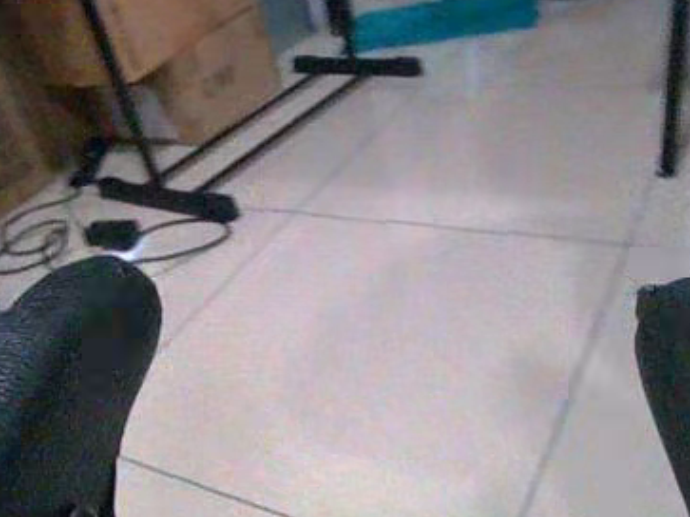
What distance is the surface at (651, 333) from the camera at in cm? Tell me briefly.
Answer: Depth: 9.8 cm.
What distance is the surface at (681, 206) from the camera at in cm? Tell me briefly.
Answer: Depth: 111.1 cm.
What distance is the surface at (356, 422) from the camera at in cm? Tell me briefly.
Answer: Depth: 90.0 cm.
